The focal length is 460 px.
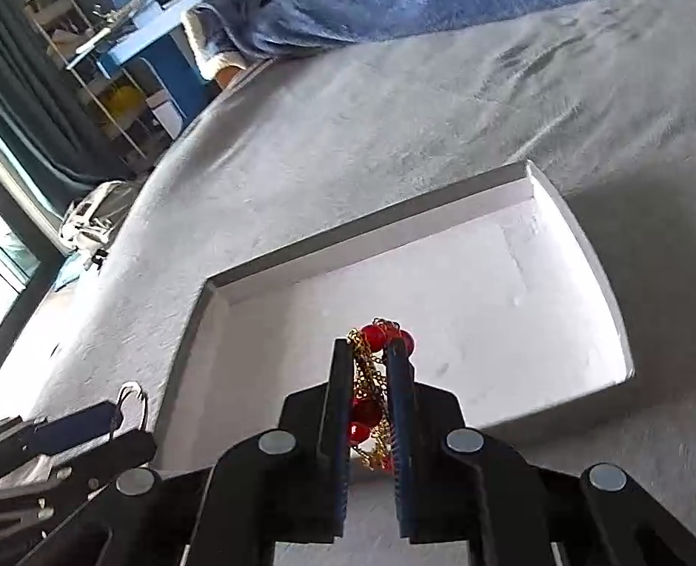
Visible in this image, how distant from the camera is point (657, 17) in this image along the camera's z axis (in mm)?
437

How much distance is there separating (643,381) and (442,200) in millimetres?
194

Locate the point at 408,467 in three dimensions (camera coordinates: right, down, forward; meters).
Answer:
(0.010, 0.030, 0.070)

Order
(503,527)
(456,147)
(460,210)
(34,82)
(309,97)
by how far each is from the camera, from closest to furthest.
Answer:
1. (503,527)
2. (460,210)
3. (456,147)
4. (309,97)
5. (34,82)

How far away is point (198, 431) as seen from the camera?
31.5cm

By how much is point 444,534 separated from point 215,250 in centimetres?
47.6

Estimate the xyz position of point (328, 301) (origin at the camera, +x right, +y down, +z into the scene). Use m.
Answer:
(-0.015, 0.015, 0.355)

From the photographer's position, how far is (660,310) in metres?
0.218

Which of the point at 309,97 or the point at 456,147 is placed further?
the point at 309,97

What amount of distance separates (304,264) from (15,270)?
205.2cm

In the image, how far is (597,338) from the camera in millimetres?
227

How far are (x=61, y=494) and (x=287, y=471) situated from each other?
0.140 m

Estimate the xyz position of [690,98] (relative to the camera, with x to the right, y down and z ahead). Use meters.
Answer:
(0.323, -0.167, 0.313)

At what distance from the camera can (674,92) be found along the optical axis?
328mm

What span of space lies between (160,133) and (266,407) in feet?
7.035

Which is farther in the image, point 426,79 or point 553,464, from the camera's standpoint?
point 426,79

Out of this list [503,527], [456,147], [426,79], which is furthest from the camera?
[426,79]

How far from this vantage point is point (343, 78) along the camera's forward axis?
0.724 metres

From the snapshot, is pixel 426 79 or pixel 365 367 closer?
pixel 365 367

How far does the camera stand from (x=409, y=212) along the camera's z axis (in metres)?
0.339

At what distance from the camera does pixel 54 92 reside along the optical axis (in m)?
1.643

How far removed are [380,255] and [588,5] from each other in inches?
23.31

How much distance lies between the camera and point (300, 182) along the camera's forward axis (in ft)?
1.707
